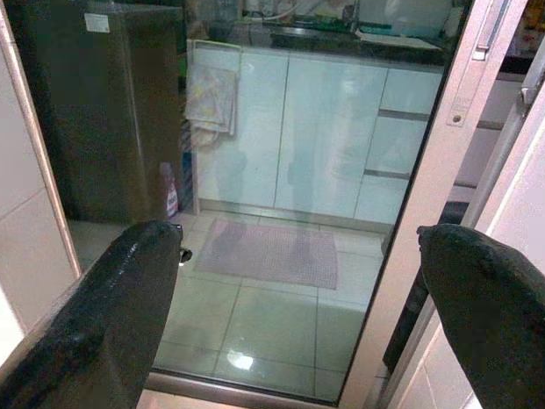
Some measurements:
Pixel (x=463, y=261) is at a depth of 80 mm.
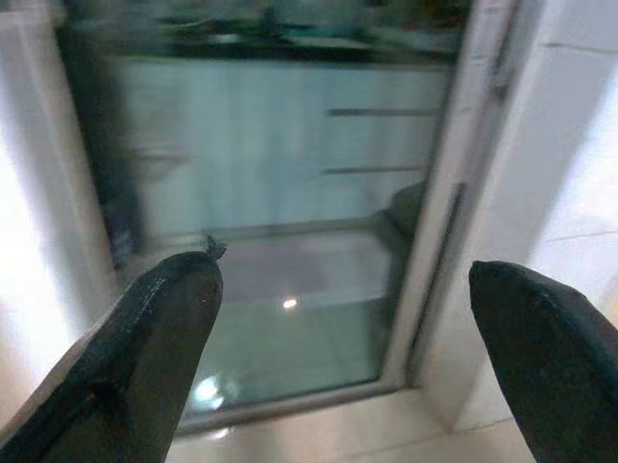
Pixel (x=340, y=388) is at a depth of 963 mm.
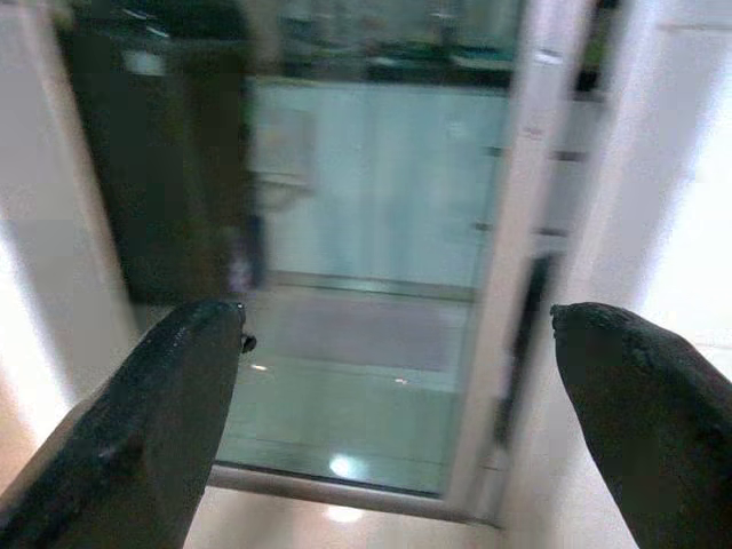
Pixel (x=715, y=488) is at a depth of 61 mm.
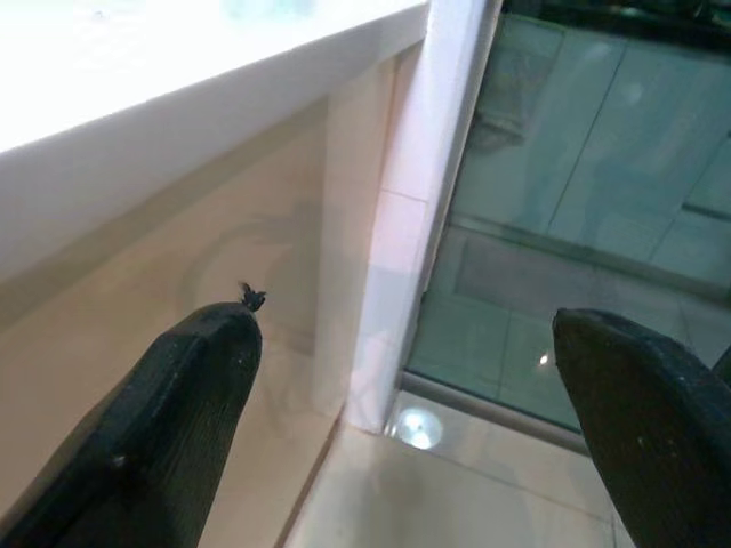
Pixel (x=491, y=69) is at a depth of 703 mm.
